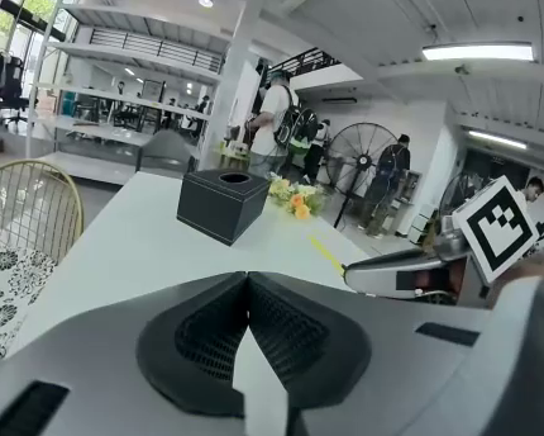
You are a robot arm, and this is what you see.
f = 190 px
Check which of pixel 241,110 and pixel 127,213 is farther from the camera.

pixel 241,110

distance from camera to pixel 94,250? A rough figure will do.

0.2 meters

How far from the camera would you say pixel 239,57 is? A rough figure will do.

1.8 meters

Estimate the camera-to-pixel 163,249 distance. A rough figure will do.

0.3 meters

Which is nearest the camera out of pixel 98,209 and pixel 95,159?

pixel 98,209

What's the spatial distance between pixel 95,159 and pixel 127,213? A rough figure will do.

2.6 meters

